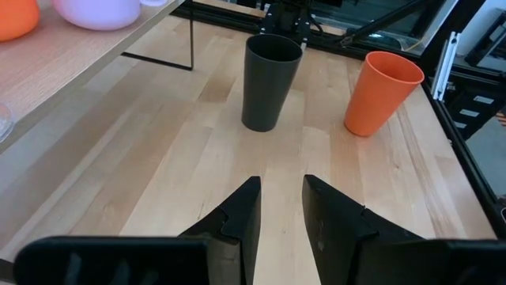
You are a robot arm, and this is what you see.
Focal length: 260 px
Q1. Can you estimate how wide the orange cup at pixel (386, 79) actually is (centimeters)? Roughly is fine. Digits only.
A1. 7

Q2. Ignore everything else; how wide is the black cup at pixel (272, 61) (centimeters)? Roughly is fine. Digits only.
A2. 7

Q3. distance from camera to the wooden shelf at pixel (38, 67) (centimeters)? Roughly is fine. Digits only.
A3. 21

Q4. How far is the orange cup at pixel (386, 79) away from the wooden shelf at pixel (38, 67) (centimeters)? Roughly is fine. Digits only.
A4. 39

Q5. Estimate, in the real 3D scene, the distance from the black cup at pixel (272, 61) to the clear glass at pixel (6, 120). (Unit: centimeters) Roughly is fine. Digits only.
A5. 25

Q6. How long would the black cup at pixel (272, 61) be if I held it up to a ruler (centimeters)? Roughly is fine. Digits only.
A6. 14

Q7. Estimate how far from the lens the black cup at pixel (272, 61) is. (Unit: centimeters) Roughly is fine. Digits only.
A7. 32

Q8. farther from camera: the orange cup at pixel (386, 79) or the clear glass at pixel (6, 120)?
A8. orange cup

